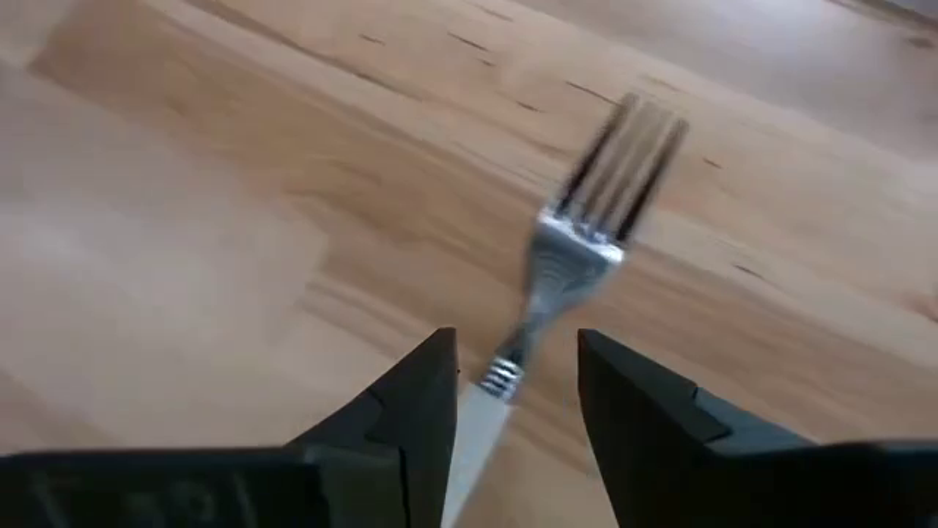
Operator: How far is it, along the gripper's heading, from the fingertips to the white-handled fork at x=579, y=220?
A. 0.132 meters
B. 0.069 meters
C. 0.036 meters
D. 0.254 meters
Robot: C
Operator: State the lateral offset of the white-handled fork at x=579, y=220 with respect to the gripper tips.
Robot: 0.018 meters to the right
